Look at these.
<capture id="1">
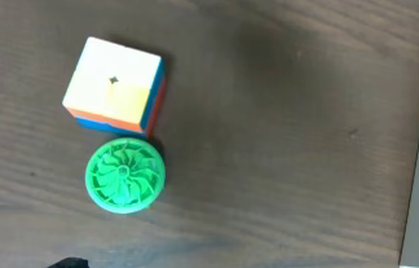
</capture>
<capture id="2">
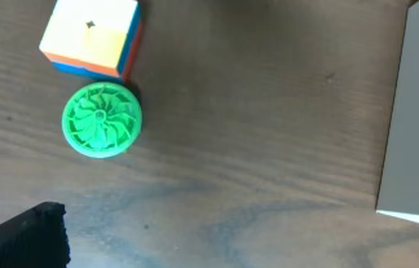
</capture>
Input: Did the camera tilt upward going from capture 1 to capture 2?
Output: no
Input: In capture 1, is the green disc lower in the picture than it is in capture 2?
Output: yes
